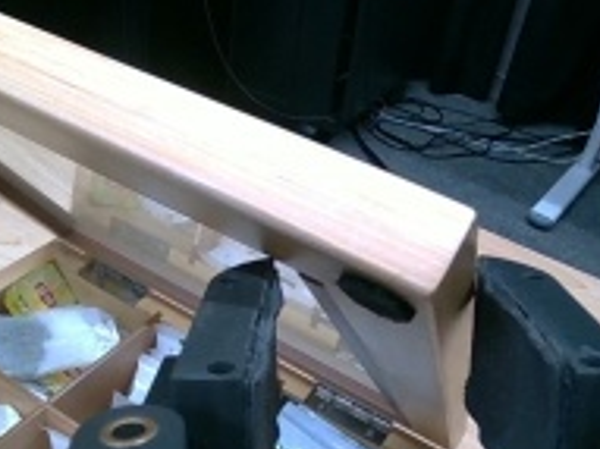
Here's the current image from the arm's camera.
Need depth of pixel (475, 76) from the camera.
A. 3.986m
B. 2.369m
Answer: B
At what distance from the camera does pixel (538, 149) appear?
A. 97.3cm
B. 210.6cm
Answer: B
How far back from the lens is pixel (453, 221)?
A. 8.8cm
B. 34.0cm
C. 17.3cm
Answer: A
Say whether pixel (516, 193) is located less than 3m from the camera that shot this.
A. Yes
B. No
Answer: A
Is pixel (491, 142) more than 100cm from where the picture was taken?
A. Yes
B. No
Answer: A
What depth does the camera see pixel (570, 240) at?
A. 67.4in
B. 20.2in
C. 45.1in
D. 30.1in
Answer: A
